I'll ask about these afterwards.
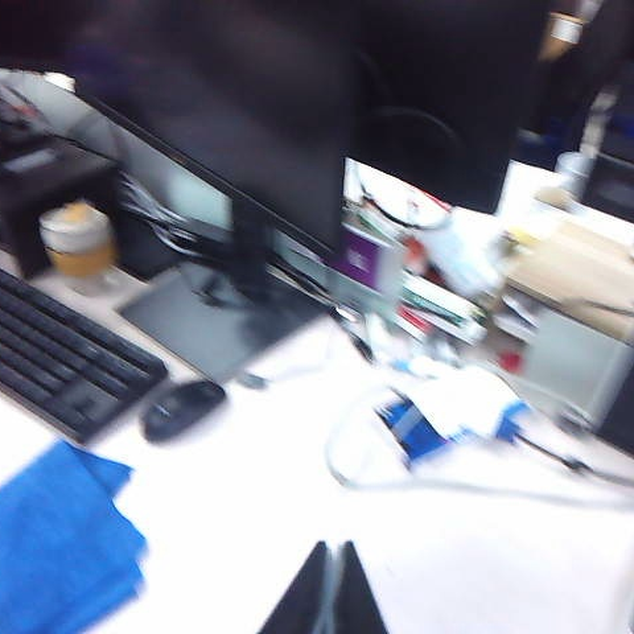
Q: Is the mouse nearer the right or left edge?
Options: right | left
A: left
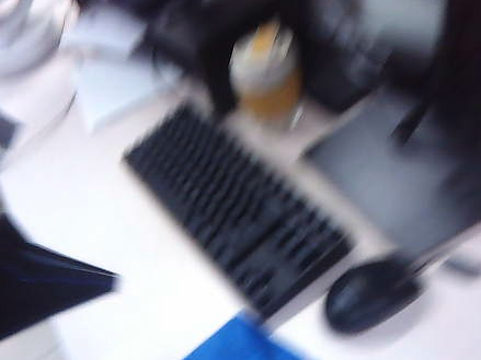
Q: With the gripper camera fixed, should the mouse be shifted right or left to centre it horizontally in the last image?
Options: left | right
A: left
